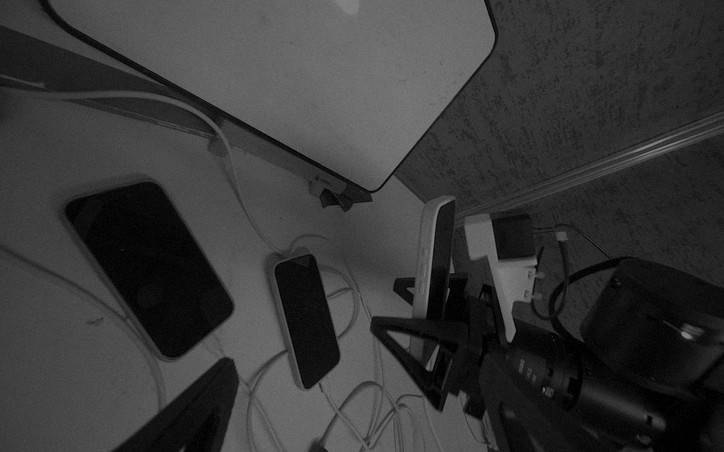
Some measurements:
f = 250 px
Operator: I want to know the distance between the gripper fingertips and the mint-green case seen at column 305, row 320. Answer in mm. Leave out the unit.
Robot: 253
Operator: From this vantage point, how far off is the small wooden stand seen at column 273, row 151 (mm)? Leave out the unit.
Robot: 316
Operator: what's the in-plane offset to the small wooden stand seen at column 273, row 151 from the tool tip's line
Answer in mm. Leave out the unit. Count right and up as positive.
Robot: [-106, 21]
